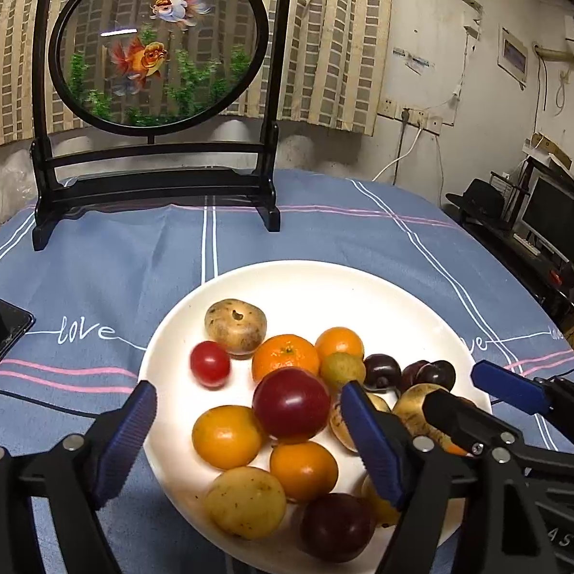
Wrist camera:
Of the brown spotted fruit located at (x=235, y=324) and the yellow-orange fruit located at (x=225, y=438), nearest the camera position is the yellow-orange fruit.
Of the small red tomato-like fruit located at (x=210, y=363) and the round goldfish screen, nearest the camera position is the small red tomato-like fruit.
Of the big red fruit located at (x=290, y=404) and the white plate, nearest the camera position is the big red fruit.
